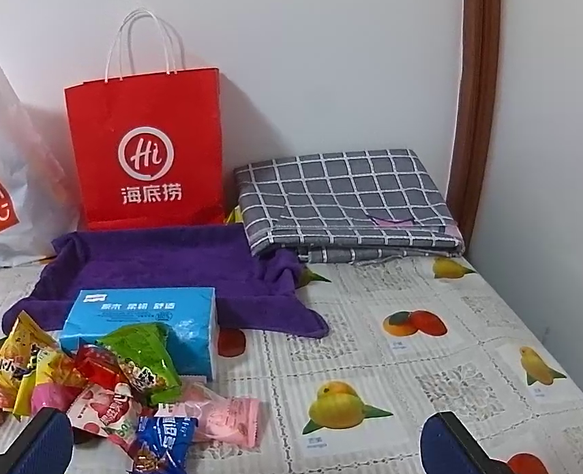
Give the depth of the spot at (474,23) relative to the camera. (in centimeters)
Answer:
65.4 centimeters
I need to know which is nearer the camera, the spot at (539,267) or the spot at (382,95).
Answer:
The spot at (539,267)
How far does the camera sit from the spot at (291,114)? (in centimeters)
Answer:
72.0 centimeters
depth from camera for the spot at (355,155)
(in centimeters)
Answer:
75.4 centimeters
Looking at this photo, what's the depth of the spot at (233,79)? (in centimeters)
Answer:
67.3 centimeters
